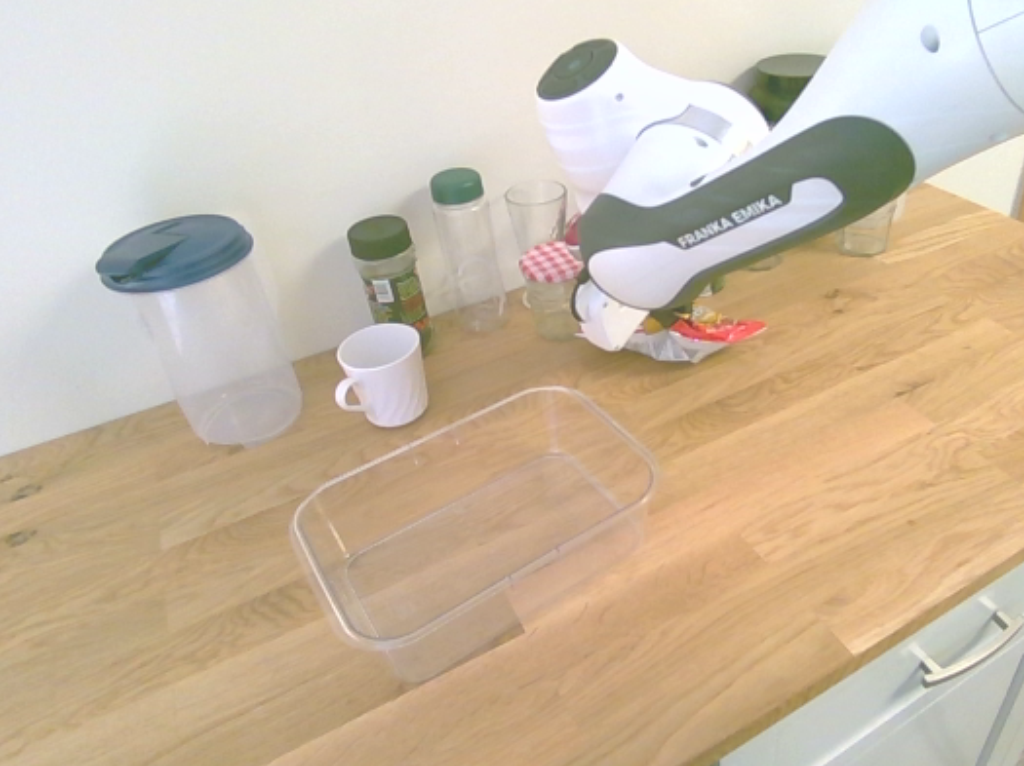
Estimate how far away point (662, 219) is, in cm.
47.6
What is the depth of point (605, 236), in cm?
51.2
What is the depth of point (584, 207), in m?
0.651
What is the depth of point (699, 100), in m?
0.541
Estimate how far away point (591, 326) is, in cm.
70.4
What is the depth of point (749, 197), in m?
0.425
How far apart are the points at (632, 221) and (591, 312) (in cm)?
19.9
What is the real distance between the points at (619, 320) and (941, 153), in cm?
36.9
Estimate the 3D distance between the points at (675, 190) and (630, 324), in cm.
22.8
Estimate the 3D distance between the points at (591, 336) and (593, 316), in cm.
3.8
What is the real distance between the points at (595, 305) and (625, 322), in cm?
4.9
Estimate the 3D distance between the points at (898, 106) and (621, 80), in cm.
23.3
